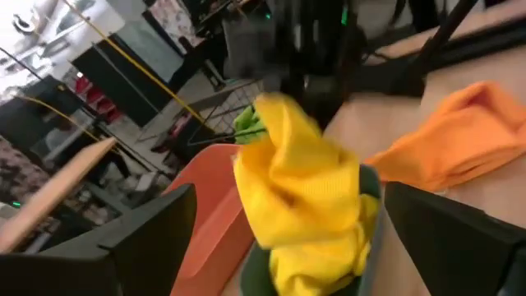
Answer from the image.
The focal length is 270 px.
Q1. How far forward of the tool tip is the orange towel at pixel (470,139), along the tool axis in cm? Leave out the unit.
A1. 23.9

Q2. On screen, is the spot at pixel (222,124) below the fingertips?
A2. no

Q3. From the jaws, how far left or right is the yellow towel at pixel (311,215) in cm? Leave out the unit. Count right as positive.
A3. 3.5

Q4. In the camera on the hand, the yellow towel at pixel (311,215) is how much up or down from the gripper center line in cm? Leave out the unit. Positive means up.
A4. -9.4

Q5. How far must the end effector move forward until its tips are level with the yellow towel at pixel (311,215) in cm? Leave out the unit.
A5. 13.0

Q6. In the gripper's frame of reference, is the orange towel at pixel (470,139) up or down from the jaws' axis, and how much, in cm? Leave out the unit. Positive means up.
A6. -5.0

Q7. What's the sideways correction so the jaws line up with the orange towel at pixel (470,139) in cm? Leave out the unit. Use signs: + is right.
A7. 26.1

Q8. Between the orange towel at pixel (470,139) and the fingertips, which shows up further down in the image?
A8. the fingertips

